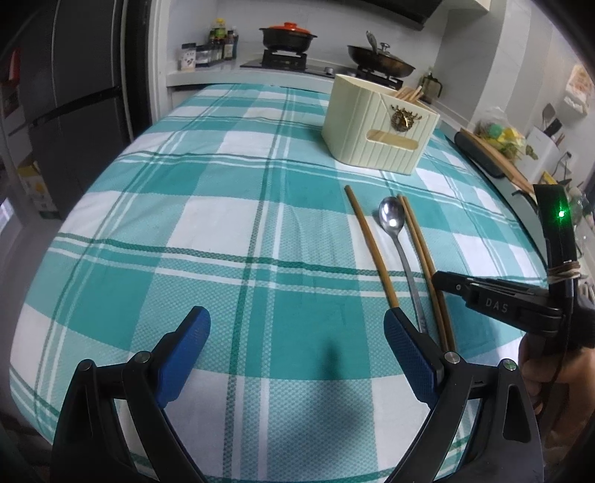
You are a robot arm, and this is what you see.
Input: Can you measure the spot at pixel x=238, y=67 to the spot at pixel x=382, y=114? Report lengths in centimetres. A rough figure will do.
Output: 68 cm
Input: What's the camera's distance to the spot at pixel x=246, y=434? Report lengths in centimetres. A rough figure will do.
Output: 10 cm
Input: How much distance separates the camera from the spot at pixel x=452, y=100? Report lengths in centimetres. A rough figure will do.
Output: 78 cm
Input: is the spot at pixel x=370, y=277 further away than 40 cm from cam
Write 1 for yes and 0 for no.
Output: 0
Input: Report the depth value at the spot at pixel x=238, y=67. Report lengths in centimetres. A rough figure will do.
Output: 63 cm
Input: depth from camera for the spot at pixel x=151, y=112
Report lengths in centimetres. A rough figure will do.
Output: 57 cm
